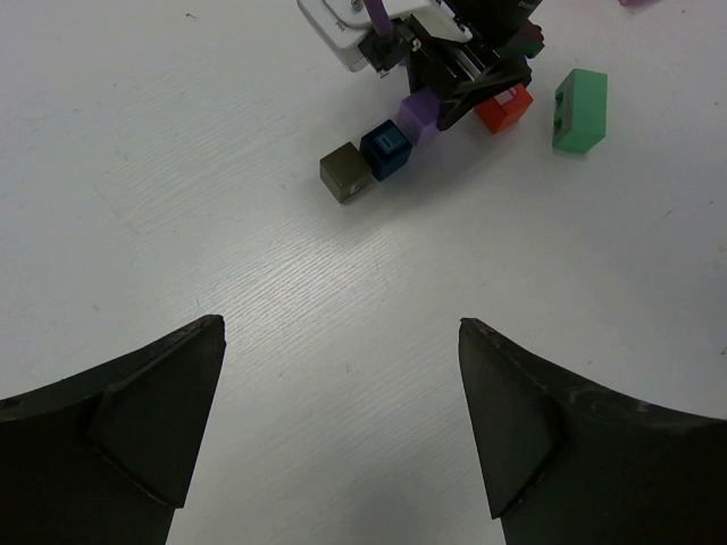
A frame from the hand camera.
> Distance-wise, which is closer to the fingertips: the red block at pixel (503,110) or the dark blue cube? Answer in JSON.
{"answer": "dark blue cube"}
> After a 8.2 centimetres push forward along its pointing axis, is the end effector still shy of the dark grey block at pixel (344,167)? Answer in JSON.
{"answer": true}
> The gripper tips — how far from the green block at pixel (582,95)? Measure in cm. Answer in JSON.
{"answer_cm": 32.9}
> would 50 centimetres of forward travel leave the gripper short of the purple block at pixel (417,116)
Answer in JSON.
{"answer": false}
> Is the purple block at pixel (417,116) on the left or right of the gripper as seen in the photo? Answer in JSON.
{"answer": "right"}
